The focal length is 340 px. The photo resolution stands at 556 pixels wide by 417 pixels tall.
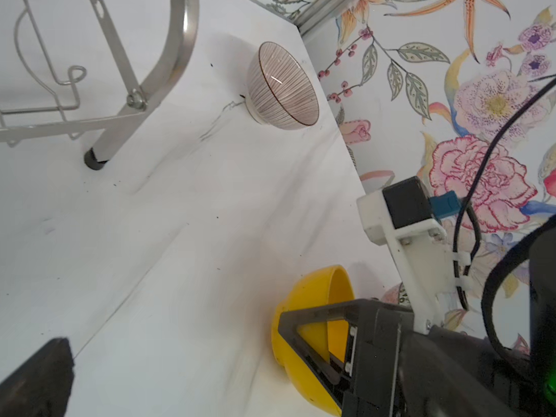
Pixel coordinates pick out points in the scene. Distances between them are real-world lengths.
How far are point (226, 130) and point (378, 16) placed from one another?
45.9cm

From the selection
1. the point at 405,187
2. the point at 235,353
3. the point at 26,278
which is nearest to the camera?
the point at 26,278

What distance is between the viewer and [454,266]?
0.27 metres

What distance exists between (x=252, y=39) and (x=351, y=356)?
0.45 metres

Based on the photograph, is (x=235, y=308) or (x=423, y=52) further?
(x=423, y=52)

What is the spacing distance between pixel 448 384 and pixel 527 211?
1.960 ft

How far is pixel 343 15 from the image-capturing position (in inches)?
27.65

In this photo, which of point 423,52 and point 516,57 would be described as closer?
point 516,57

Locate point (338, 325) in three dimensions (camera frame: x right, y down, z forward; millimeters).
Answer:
(42, 78, 272)

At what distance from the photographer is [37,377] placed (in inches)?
3.07

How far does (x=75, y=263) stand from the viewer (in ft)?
0.73

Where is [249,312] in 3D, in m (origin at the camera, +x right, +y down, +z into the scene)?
(-0.029, 0.088, 0.331)

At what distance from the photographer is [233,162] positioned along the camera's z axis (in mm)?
384

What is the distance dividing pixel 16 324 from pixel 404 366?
7.96 inches

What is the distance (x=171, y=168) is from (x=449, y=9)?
0.57 meters

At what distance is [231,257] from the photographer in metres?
0.33

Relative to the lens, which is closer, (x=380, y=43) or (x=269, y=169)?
(x=269, y=169)

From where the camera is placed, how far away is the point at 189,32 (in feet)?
0.58

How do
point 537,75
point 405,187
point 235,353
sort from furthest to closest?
point 537,75 → point 235,353 → point 405,187

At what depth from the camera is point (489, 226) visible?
1.993 ft

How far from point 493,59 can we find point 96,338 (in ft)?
2.16

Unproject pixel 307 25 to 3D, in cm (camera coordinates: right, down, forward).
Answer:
(6.3, -37.8, 72.7)

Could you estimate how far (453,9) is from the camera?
0.60 meters
